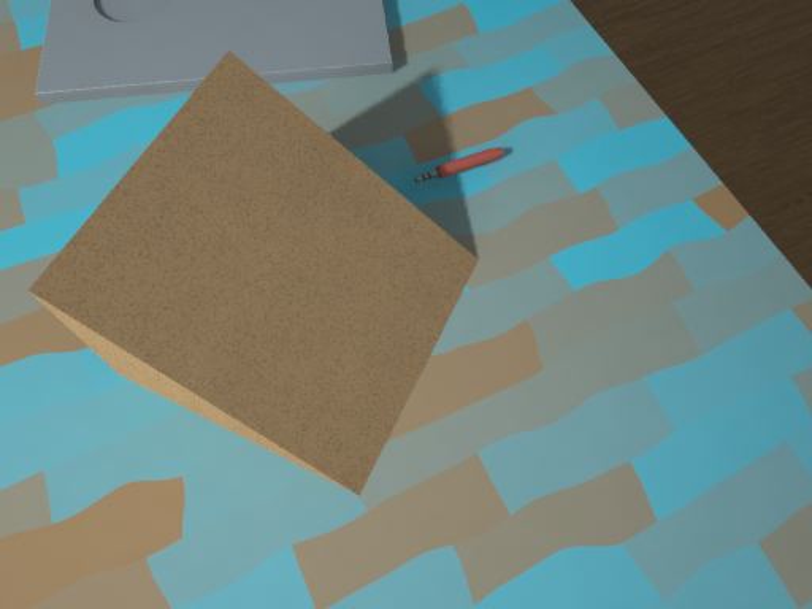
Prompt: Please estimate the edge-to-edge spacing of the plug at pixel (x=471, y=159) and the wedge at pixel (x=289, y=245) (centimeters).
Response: 2.9 cm

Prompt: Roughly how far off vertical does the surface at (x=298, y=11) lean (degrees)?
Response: 90 deg

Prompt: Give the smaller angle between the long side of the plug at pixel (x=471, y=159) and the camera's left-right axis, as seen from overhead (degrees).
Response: 22 deg

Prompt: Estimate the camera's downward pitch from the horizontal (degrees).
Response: 63 deg

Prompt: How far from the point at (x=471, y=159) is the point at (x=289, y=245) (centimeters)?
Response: 12.9 cm

